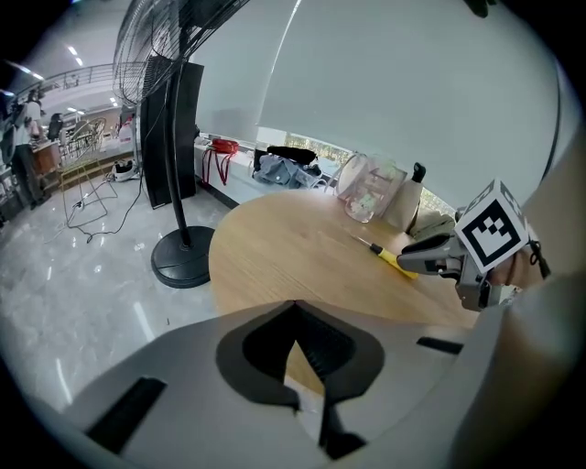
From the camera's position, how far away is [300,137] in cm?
74.5

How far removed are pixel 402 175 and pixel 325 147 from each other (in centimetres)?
51.0

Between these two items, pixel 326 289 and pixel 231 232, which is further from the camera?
pixel 231 232

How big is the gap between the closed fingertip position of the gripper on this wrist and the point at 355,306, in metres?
0.09

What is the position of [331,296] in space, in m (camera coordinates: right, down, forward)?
(0.048, 0.077, 0.157)

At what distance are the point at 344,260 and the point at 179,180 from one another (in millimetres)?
1273

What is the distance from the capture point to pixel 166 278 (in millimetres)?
459

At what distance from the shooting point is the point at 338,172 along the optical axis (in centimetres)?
60.2

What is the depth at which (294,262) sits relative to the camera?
0.612ft

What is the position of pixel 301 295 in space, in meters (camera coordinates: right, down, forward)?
(0.011, 0.070, 0.149)

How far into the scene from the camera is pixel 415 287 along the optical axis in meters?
0.20

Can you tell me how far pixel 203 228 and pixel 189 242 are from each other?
0.543 feet

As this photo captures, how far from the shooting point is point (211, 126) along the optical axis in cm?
105.3

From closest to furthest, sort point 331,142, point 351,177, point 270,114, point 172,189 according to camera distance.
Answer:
1. point 172,189
2. point 351,177
3. point 331,142
4. point 270,114

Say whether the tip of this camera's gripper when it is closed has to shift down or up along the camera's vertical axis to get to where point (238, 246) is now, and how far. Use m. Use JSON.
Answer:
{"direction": "up", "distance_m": 0.036}

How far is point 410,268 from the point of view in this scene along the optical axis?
0.571 feet

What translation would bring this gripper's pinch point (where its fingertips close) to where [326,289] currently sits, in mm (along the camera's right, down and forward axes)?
(35, 17, 53)

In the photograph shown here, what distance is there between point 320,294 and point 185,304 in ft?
1.91

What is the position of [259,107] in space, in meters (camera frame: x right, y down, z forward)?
(-0.222, -0.859, 0.731)

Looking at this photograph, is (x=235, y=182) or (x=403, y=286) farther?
(x=235, y=182)

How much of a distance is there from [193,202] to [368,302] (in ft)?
4.22

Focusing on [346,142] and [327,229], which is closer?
[327,229]

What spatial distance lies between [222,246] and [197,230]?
70.4 cm

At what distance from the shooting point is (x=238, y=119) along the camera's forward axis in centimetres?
86.5

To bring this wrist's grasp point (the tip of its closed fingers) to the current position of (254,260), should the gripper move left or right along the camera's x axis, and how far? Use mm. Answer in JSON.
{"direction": "left", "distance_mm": 57}

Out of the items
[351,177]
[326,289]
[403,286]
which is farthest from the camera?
[351,177]

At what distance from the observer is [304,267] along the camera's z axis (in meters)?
0.18
